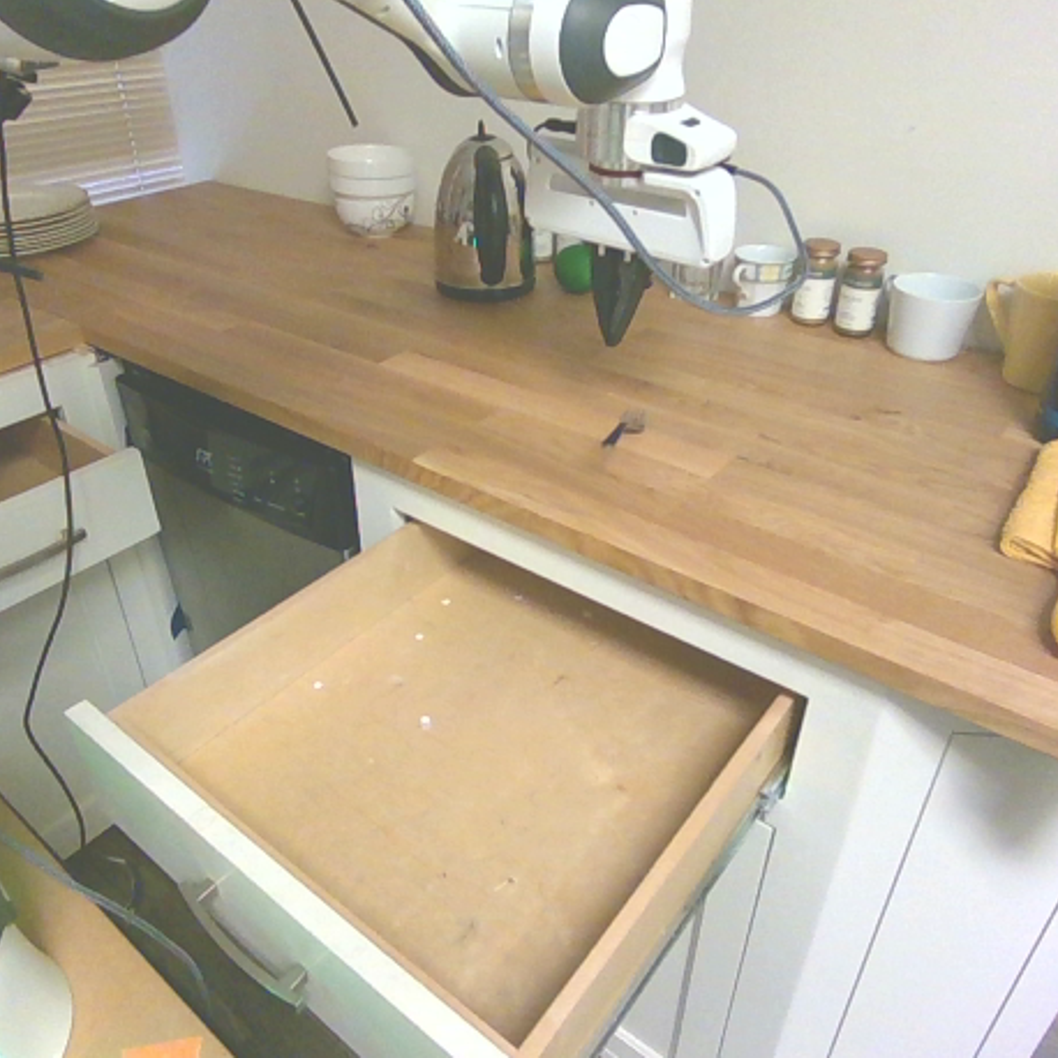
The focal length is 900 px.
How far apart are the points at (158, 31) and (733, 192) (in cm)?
50.5
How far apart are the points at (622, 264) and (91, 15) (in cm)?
54.8
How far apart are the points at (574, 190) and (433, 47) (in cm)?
18.2
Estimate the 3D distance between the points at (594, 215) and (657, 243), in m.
0.066
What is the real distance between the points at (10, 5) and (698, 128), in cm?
51.9
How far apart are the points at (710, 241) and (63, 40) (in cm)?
51.7
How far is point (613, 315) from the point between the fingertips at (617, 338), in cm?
2.7
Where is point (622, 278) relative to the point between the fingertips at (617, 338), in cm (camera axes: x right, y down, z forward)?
-0.3, -4.5, -4.7
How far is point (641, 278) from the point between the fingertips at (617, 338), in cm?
6.6
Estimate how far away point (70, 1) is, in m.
0.312
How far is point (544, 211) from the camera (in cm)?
81.9
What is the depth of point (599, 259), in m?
0.811
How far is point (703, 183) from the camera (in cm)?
69.7
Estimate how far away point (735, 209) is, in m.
0.726
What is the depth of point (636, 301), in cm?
82.1
